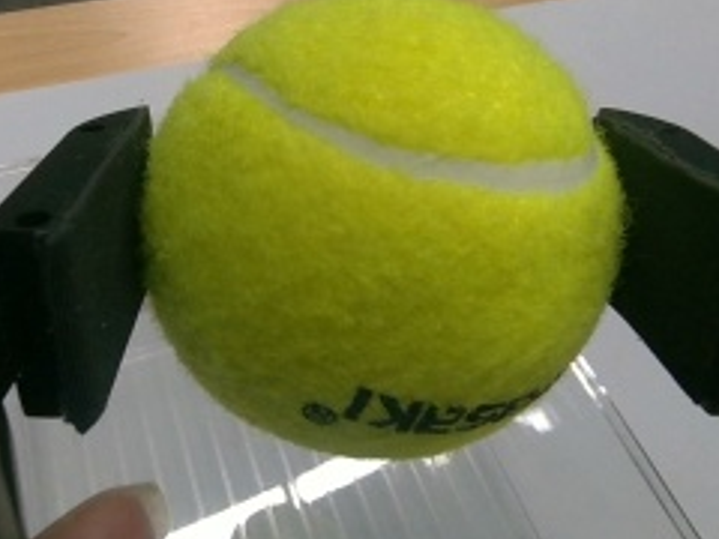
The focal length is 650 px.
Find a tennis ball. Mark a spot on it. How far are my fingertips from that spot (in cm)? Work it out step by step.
Where the fingertips would meet: at (358, 181), depth ≈ 10.8 cm
Tennis ball: at (384, 190), depth ≈ 7.7 cm
Forward = object depth - fingertip depth = 7.7 - 10.8 = -3.1 cm
Right of the fingertips ≈ 0.2 cm
Down from the fingertips ≈ 0.2 cm
Straight-line distance = sqrt(forward^2 + right^2 + down^2) = sqrt((-3.1)^2 + 0.2^2 + 0.2^2) = 3.1 cm
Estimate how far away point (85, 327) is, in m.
0.081
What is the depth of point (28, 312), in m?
0.077
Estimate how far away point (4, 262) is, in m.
0.075
